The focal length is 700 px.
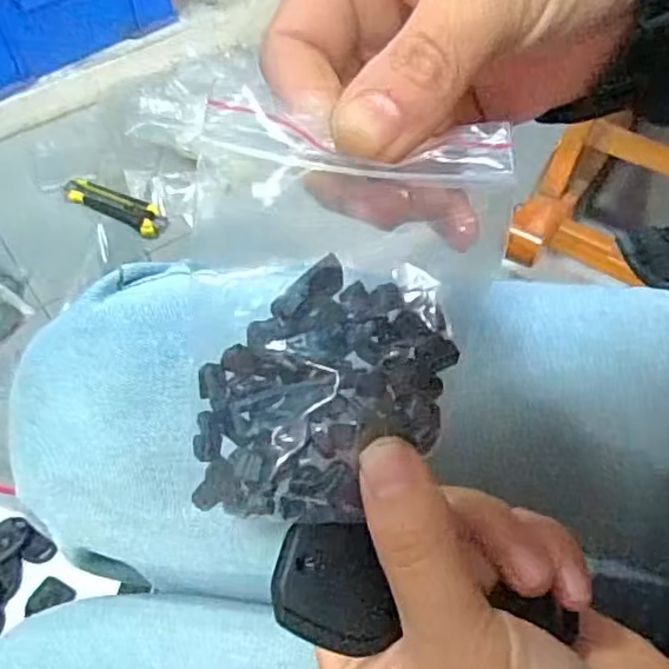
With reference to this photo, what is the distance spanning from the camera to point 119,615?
221mm

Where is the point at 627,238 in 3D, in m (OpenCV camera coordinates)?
(0.147, -0.048, 0.353)

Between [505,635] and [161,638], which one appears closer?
[505,635]

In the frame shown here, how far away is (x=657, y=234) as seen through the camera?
350 mm

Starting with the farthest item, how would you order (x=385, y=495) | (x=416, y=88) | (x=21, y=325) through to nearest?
(x=21, y=325)
(x=385, y=495)
(x=416, y=88)

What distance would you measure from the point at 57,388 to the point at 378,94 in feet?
0.45

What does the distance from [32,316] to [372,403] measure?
67.4 centimetres

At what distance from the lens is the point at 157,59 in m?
0.93

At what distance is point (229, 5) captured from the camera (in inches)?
38.38

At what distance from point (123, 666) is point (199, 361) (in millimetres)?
89

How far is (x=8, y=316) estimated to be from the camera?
29.53 inches

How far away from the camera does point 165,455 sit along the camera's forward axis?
21.3cm

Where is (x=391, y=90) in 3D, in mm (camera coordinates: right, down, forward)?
(11, -49, 141)

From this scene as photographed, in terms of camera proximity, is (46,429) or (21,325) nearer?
(46,429)

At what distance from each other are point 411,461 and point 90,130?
2.746 feet

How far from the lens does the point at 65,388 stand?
216 mm

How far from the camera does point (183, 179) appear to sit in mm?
840

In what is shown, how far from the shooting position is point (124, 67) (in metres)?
0.92

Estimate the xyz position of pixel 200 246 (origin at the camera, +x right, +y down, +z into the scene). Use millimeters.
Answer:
(-157, -103, 826)

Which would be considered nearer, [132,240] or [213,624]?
[213,624]

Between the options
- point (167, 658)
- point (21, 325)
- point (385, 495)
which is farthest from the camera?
point (21, 325)

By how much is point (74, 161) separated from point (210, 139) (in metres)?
0.17

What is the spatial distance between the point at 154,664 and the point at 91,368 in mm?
88
